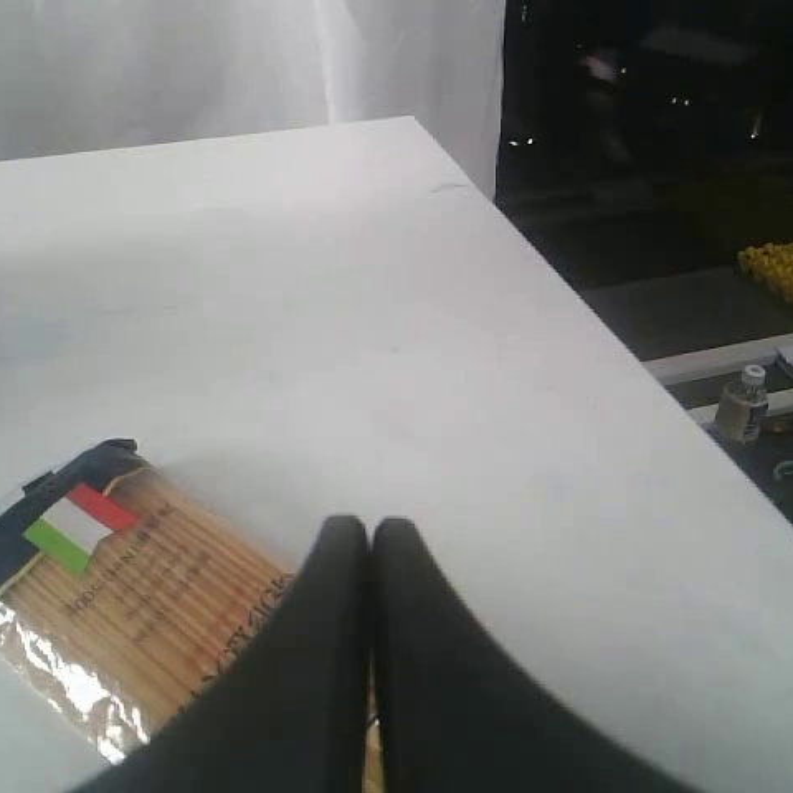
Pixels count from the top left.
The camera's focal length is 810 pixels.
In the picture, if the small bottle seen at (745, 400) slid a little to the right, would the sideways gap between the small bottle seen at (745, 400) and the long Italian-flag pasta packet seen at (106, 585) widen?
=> yes
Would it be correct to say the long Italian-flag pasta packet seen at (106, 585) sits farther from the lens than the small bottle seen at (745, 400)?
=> no
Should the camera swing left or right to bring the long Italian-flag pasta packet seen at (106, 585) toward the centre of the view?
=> left
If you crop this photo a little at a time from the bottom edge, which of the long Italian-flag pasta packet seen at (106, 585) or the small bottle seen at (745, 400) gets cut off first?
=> the long Italian-flag pasta packet
